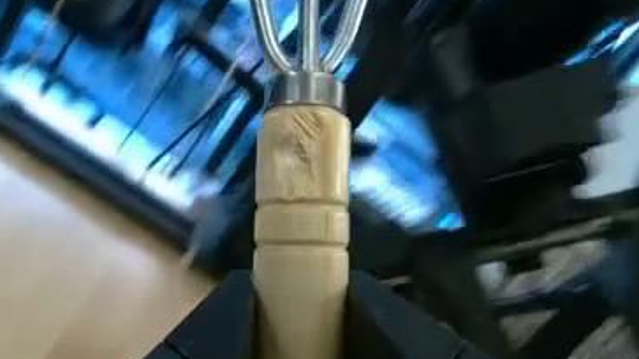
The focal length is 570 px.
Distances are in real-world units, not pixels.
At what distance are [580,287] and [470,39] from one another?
478 mm

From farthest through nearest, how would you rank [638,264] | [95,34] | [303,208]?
[95,34] → [638,264] → [303,208]

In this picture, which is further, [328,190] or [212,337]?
[328,190]

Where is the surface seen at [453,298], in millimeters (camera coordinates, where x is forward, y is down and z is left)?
(256, 52, -57)

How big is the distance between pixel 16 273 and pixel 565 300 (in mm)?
588

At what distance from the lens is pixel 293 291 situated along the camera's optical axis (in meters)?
0.094

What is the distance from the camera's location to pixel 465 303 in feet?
0.839

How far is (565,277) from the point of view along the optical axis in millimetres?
692

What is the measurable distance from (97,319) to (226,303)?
16.46 inches

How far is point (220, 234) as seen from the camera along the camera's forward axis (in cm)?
67.1

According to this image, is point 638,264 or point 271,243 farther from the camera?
point 638,264

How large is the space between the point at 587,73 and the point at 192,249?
490 mm

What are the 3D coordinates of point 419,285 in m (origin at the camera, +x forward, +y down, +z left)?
(0.261, 0.048, -0.043)

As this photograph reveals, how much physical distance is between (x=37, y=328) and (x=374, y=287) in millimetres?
387

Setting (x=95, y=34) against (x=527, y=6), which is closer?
(x=527, y=6)

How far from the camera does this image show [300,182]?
0.320ft

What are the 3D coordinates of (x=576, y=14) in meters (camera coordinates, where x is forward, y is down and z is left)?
(0.274, -0.073, -0.113)

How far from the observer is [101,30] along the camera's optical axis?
2558mm

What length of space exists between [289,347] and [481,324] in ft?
0.593

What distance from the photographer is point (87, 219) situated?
0.576 metres

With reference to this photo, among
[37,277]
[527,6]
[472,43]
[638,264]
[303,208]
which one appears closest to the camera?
[303,208]

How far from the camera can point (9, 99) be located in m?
0.658

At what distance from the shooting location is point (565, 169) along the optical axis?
0.881ft
